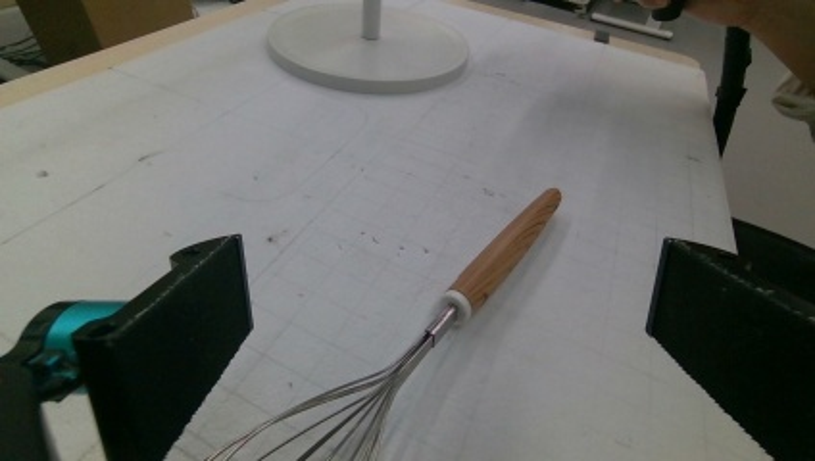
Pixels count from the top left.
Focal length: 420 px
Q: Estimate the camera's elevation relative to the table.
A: 178 millimetres.
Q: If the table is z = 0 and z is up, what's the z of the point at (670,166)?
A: 0 millimetres.
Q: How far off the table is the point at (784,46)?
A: 79 millimetres.
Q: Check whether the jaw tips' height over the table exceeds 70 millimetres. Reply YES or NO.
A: YES.
